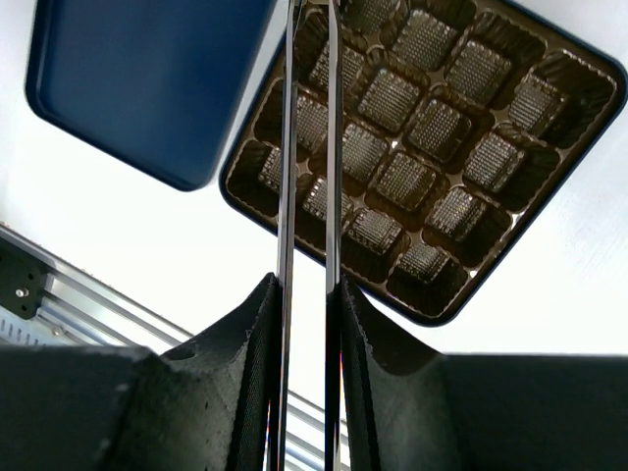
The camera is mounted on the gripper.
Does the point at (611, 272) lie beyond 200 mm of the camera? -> yes
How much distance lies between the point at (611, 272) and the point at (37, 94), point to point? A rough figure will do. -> 486 mm
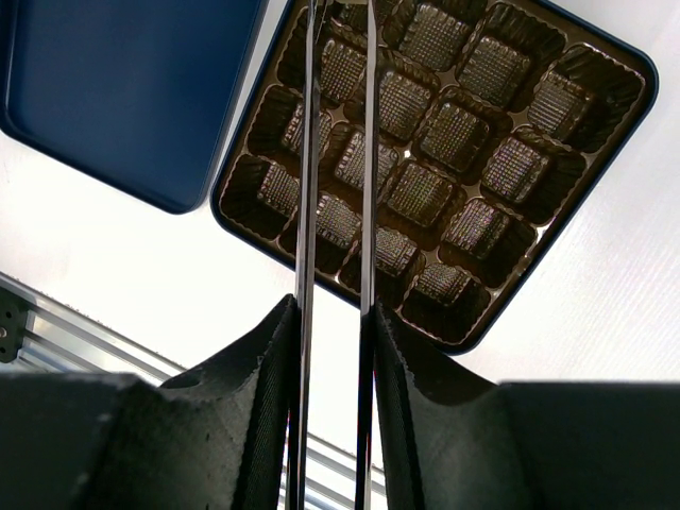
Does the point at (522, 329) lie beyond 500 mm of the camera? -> no
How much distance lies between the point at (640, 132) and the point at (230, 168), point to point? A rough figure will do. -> 244 mm
